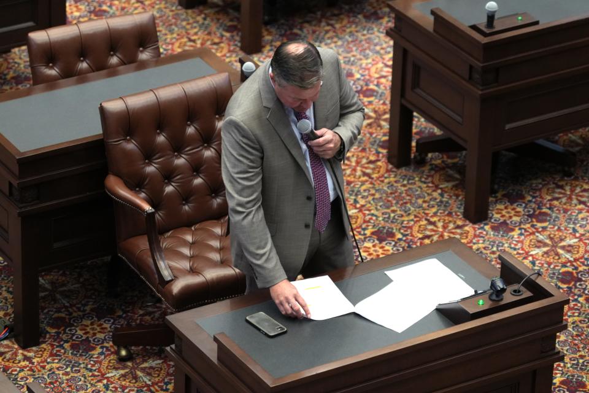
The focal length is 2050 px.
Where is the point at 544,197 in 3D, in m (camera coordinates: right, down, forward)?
(1.49, 0.01, 12.20)

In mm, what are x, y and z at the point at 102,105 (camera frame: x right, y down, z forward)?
(-886, -421, 9479)

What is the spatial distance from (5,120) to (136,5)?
267 inches

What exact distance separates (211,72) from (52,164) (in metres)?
1.55

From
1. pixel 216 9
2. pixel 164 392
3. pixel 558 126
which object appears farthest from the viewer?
pixel 216 9

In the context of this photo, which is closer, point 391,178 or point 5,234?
point 5,234

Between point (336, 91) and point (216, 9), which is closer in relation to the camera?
point (336, 91)

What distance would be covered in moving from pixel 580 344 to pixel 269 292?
2.64m

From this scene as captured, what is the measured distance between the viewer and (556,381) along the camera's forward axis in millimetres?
9487

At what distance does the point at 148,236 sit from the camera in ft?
30.6

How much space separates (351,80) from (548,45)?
12.0 feet

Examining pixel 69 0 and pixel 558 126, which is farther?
pixel 69 0

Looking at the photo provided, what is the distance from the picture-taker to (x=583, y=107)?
11855mm

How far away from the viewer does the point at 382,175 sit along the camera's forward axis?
41.7 feet

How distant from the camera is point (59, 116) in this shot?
10.0m

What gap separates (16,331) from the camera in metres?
9.96

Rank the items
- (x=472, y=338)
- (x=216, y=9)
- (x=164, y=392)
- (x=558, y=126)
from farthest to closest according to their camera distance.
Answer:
(x=216, y=9), (x=558, y=126), (x=164, y=392), (x=472, y=338)

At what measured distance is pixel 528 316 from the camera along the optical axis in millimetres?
7312

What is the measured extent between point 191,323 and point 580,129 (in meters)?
6.30

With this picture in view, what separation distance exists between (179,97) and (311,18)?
6761 millimetres

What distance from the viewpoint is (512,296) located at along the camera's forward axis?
738 cm

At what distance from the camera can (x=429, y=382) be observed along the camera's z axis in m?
7.21

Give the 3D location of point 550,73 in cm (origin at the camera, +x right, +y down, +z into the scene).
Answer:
(141, -67, 1129)
